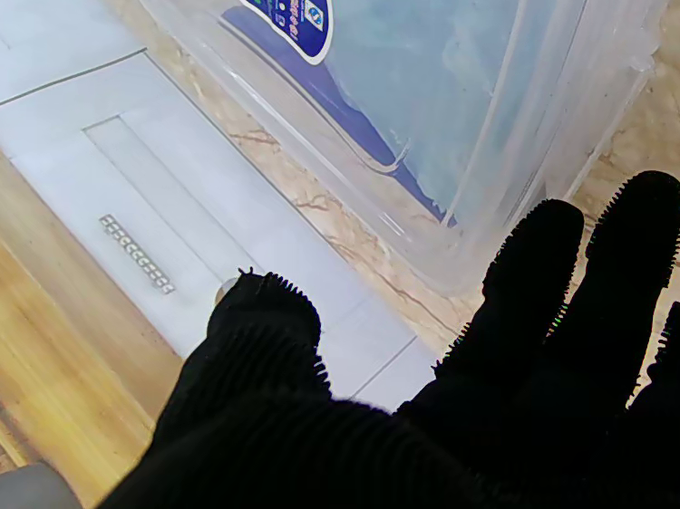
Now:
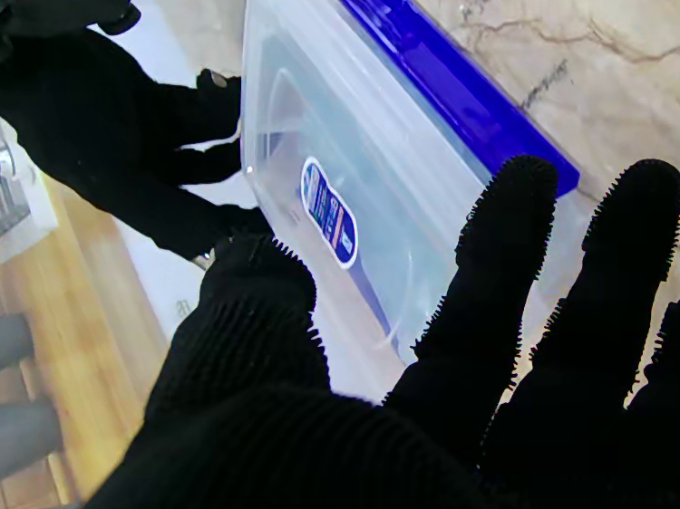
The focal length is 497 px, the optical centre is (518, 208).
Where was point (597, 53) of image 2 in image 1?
out of view
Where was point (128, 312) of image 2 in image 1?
[38, 238]
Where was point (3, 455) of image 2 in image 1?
out of view
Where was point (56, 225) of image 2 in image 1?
out of view
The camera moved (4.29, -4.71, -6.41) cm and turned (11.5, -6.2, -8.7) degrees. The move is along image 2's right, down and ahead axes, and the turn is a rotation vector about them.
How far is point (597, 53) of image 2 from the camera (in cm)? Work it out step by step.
In image 1: out of view, so can't triangulate
Depth ~ 19.5 cm
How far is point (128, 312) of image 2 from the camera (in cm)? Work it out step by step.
In image 1: (38, 238)
Lens distortion: too large to triangulate
Depth ~ 42.5 cm
